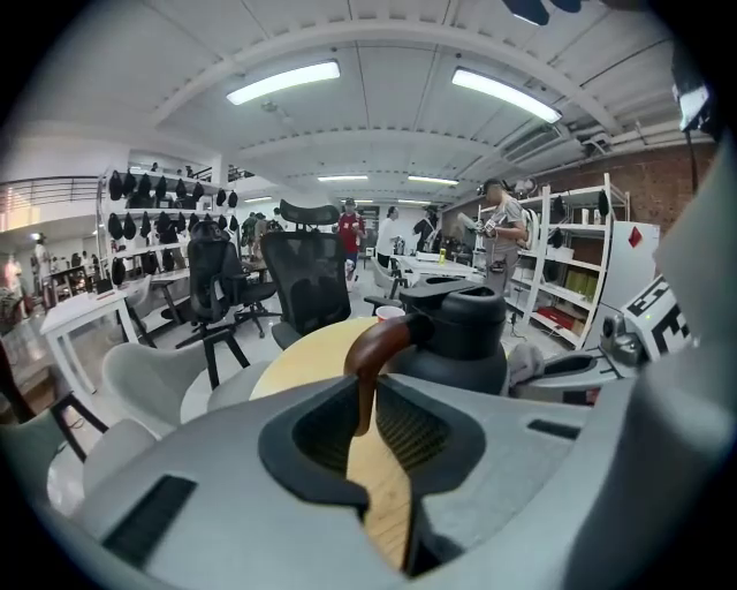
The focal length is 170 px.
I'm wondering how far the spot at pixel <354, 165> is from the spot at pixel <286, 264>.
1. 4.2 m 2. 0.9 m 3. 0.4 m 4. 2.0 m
1

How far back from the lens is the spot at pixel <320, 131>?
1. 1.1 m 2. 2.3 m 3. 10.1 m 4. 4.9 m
2

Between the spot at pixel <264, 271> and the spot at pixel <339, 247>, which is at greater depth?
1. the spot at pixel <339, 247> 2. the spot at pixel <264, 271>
2

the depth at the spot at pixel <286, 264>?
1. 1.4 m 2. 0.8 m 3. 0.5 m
2

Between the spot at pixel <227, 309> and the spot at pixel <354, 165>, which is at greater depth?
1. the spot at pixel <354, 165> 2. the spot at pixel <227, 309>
1

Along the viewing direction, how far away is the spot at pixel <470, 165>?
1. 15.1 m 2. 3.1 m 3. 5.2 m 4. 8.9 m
2

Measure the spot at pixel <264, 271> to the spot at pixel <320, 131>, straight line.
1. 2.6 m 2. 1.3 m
1

